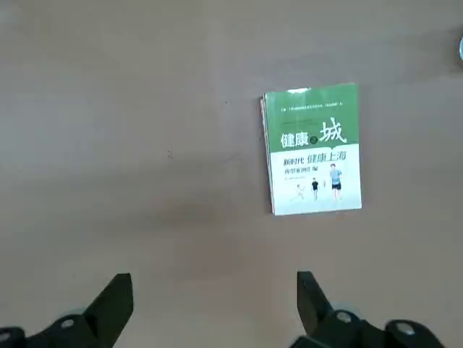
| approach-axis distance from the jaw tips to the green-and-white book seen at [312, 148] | 15.4 in |
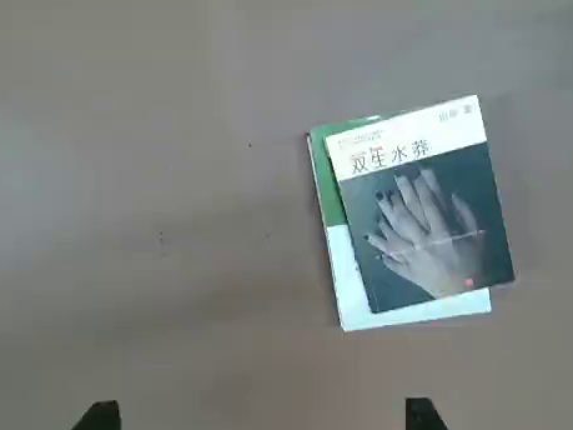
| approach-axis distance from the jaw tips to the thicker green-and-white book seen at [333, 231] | 15.9 in |
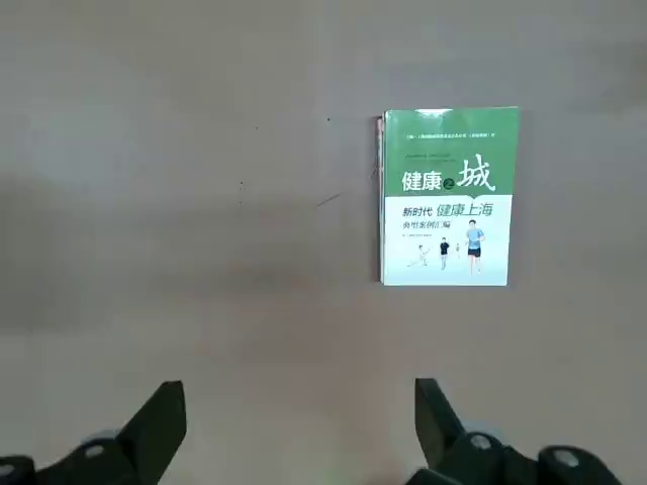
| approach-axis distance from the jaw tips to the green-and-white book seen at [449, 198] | 15.1 in |
